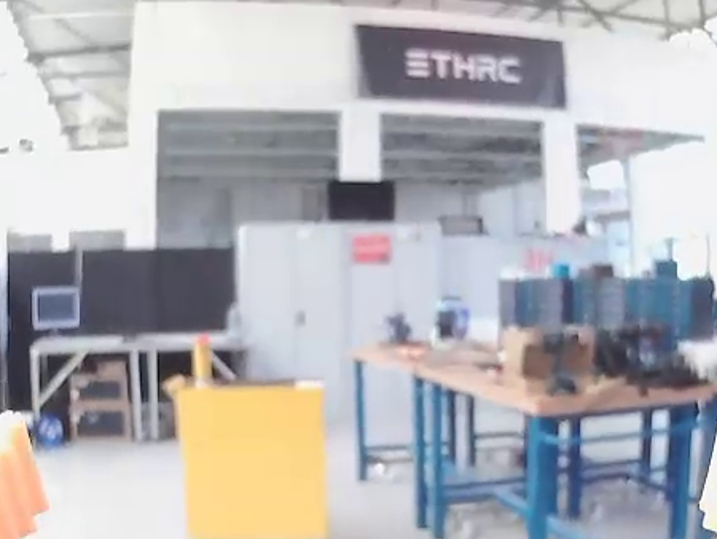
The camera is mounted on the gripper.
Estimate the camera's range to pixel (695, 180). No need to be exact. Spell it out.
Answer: seven hundred fifty-four centimetres
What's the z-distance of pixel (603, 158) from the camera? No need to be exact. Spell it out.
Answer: seven hundred ninety-nine centimetres
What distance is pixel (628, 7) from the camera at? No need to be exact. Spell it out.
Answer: eight hundred twenty-two centimetres
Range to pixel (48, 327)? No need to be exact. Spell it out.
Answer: six hundred fifty-two centimetres
